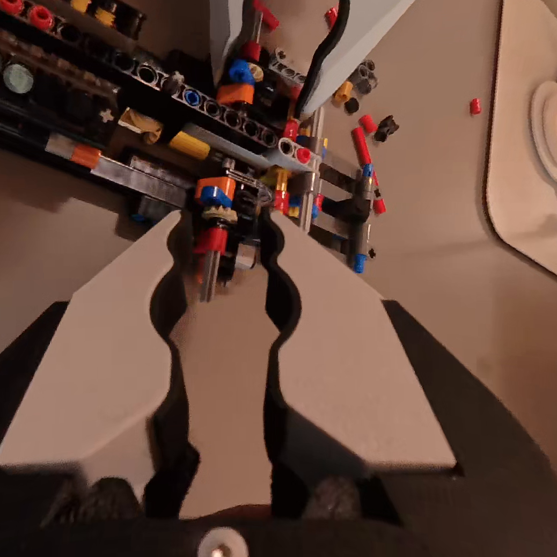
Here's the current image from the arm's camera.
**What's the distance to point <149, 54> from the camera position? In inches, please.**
6 inches

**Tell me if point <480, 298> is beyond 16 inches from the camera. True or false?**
false

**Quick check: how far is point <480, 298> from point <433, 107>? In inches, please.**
5 inches

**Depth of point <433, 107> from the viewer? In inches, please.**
11 inches

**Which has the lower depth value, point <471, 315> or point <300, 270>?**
point <300, 270>

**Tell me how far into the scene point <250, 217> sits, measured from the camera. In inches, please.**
6 inches

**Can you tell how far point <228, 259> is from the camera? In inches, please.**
6 inches

